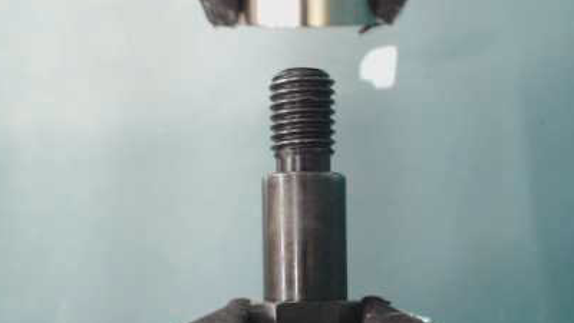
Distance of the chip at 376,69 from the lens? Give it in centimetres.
29.3 cm.
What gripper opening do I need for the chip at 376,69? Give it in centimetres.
1.2 cm.
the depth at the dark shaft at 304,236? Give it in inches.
6.2 in.
